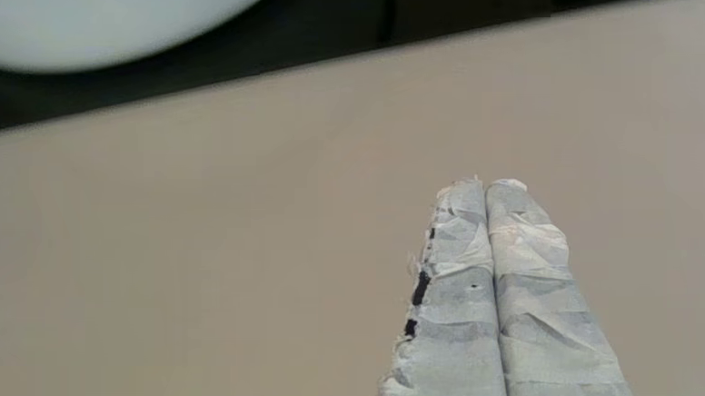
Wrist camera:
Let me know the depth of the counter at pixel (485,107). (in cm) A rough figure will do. 32 centimeters
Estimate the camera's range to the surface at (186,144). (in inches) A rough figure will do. 14 inches
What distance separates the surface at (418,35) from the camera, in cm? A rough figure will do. 36 centimeters
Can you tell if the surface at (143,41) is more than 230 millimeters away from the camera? yes
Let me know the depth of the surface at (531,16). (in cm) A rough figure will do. 35 centimeters
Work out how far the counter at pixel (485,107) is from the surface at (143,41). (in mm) 207 millimeters
